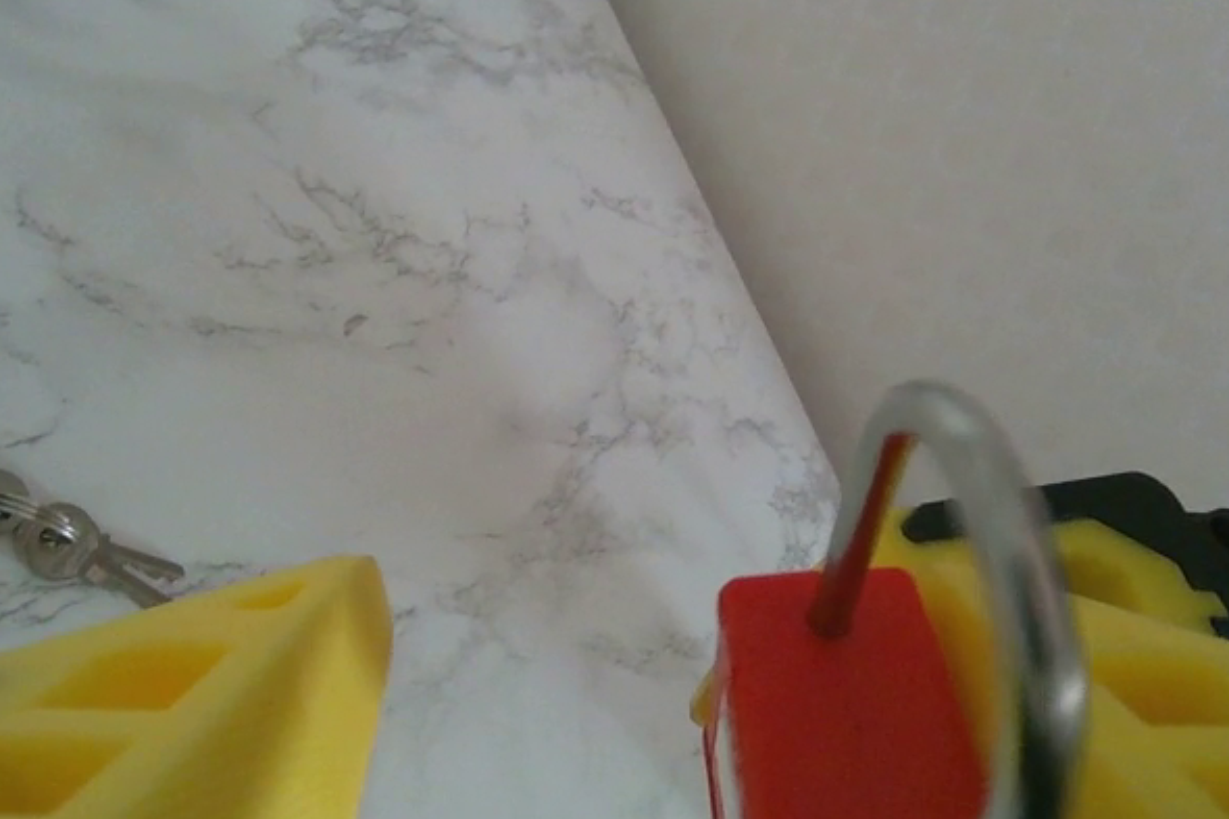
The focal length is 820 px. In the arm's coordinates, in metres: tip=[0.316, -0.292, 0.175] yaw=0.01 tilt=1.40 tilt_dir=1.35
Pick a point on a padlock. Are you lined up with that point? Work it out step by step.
Padlock: at (840, 749)
Going straight down, the gripper lands at: (649, 603)
Error right in the image ≈ 0.000 m
Error up in the image ≈ -0.020 m
Image right, in the arm's axes = (cos(yaw), sin(yaw)) = (cos(0.01), sin(0.01)) = (1.000, 0.010)
Image up, in the arm's axes = (-sin(yaw), cos(yaw)) = (-0.010, 1.000)
Move = error right · image right + error up · image up = 0.000 · (1.000, 0.010) + (-0.020) · (-0.010, 1.000) = (0.000, -0.020) m
New position = tip + move = (0.316, -0.292) + (0.000, -0.020) = (0.316, -0.312) m
Distance to move = √(0.000² + (-0.020)²) = 0.02000 m
Lined up (within 0.02 m)? 0.02000 ≥ 0.02, so no
